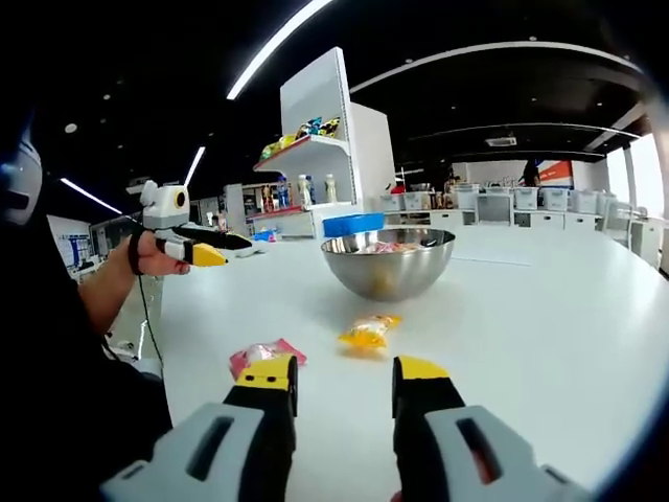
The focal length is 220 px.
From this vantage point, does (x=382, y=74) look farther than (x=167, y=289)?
Yes

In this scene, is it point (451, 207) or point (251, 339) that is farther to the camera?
point (451, 207)

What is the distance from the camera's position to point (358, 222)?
101.9cm

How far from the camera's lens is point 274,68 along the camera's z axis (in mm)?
2012

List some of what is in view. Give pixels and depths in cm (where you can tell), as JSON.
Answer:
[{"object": "yellow marshmallow", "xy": [368, 333], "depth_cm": 21.5}, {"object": "blue bin", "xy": [353, 222], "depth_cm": 100.0}, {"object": "pink marshmallow", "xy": [263, 354]}, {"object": "bowl", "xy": [387, 263], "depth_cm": 24.0}]

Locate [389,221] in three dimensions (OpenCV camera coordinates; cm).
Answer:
(63.8, -43.2, 304.8)

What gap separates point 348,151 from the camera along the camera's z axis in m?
1.22

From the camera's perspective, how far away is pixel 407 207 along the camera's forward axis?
2725 millimetres

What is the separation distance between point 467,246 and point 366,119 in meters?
3.20

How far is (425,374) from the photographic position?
0.08 m

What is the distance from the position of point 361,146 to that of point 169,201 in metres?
3.09

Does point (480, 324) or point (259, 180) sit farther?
point (259, 180)

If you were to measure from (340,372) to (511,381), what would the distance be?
156mm

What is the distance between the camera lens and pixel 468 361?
6.41 inches

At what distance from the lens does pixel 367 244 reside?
0.40m

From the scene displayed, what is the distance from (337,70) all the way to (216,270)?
140.5 cm

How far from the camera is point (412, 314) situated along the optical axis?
0.27 m

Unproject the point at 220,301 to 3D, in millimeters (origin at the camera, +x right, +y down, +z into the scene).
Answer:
(-247, 99, 381)
